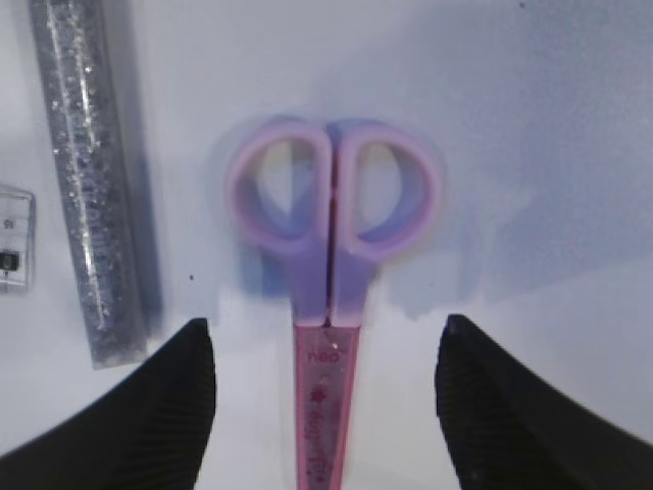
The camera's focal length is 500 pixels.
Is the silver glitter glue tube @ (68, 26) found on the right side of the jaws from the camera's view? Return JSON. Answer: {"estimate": false}
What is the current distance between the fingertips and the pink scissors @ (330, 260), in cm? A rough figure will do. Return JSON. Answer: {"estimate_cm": 2}
